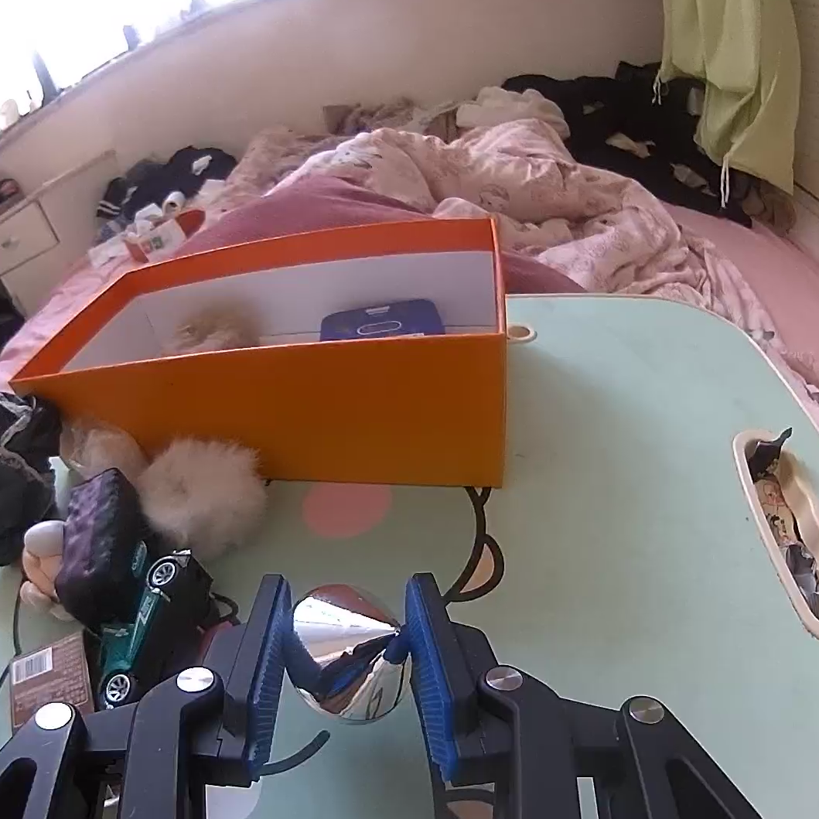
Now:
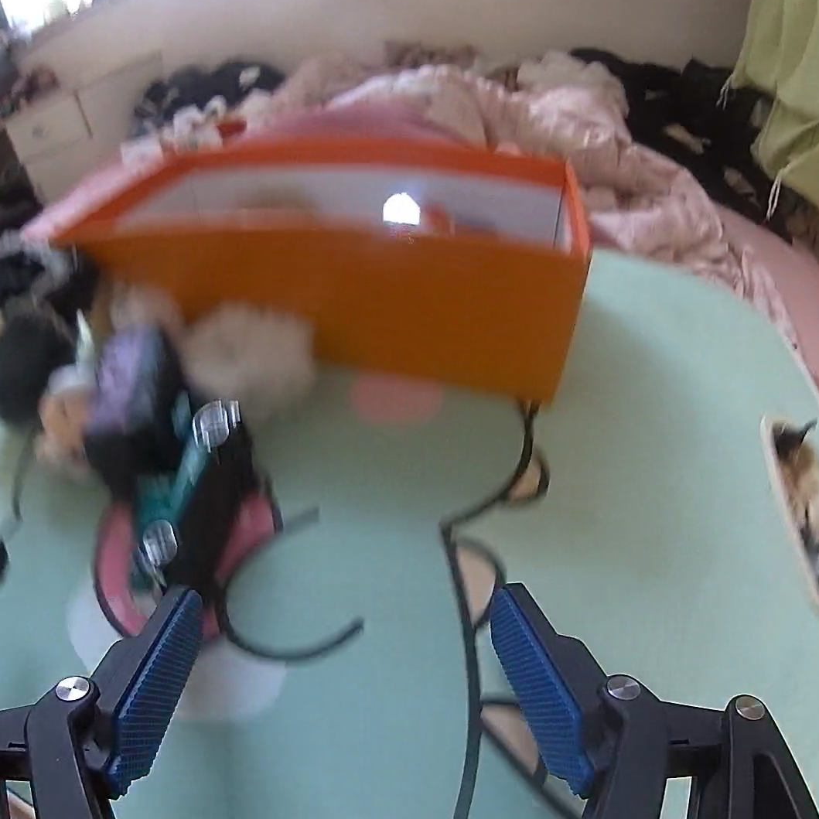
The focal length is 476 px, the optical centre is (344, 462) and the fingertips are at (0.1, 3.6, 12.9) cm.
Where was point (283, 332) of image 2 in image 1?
[226, 462]
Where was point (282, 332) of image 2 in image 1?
[226, 462]
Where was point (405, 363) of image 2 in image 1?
[352, 469]
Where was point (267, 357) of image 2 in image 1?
[213, 492]
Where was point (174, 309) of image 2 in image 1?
[131, 444]
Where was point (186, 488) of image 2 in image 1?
[142, 639]
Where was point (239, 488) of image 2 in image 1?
[199, 625]
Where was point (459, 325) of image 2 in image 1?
[393, 426]
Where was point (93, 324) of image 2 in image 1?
[64, 459]
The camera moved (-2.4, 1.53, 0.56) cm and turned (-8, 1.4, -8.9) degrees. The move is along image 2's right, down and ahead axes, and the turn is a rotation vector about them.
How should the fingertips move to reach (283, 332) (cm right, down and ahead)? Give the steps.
Match in image 1: (226, 462)
Lens distortion: small
With the camera's turn undone = (226, 462) rotated by (8, -1.4, 8.9) degrees = (219, 376)
Shift in x = 219 - 283 = -64 px
Pixels from centre = 219 - 344 = -125 px
Depth = (focal length * move right - pixels from centre * move ahead) / shift = (476 * (-2.4) - (-125) * 0.56) / (-64) = (-1142.4 - (-70)) / (-64) = -1072.4 / (-64) = 16.8 cm
Right of the camera ≈ -2.2 cm
Down from the camera ≈ -4.7 cm
From the fingertips = (right, down, depth) - fingertips = (-2.2, -4.7, 16.8) - (0.1, 3.6, 12.9) = (-2.3, -8.3, 3.9) cm
Would the fingertips close on that exact spot? no
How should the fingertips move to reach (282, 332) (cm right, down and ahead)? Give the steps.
Match in image 1: (226, 462)
Lens distortion: small
With the camera's turn undone = (226, 462) rotated by (8, -1.4, 8.9) degrees = (219, 376)
Shift in x = 219 - 282 = -63 px
Pixels from centre = 219 - 344 = -125 px
Depth = (focal length * move right - pixels from centre * move ahead) / shift = (476 * (-2.4) - (-125) * 0.56) / (-63) = (-1142.4 - (-70)) / (-63) = -1072.4 / (-63) = 17.0 cm
Right of the camera ≈ -2.3 cm
Down from the camera ≈ -4.8 cm
From the fingertips = (right, down, depth) - fingertips = (-2.3, -4.8, 17.0) - (0.1, 3.6, 12.9) = (-2.4, -8.4, 4.1) cm
Would the fingertips close on that exact spot? no
